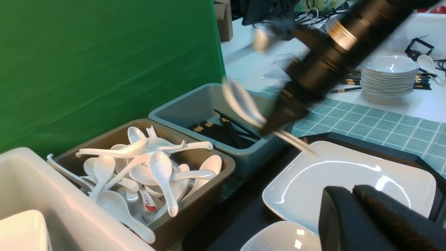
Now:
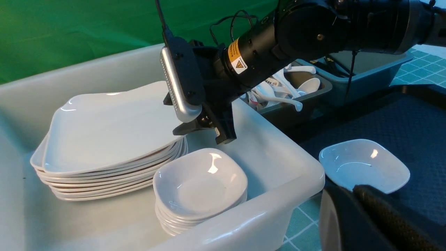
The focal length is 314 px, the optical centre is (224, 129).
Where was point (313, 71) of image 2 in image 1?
[210, 147]
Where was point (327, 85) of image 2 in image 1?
[229, 163]
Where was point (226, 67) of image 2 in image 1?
moved
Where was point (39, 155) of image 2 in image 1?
out of view
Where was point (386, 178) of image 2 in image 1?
out of view
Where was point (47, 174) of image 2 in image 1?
out of view
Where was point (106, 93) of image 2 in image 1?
out of view
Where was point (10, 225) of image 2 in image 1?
out of view
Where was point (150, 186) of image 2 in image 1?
out of view
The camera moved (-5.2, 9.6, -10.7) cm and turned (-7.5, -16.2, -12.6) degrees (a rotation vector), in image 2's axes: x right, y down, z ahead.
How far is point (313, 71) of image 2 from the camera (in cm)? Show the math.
Same point in image 1: (210, 147)
Lens distortion: small
With the camera's turn undone = (210, 147) rotated by (7.5, 16.2, 12.6) degrees = (301, 112)
Disparity in y = 112 - 71 = 41 px
Pixels from centre = 112 - 129 = -17 px
Depth = (focal length * move down - pixels from centre * move ahead) / disparity = (314 * 9.6 - (-17) * (-10.7)) / 41 = (3014.4 - 181.9) / 41 = 2832.5 / 41 = 69.1 cm
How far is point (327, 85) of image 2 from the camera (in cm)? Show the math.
Same point in image 1: (229, 163)
Lens distortion: small
With the camera's turn undone = (229, 163) rotated by (7.5, 16.2, 12.6) degrees = (316, 133)
Disparity in y = 133 - 85 = 48 px
Pixels from centre = 133 - 129 = 4 px
Depth = (focal length * move down - pixels from centre * move ahead) / disparity = (314 * 9.6 - 4 * (-10.7)) / 48 = (3014.4 - (-42.8)) / 48 = 3057.2 / 48 = 63.7 cm
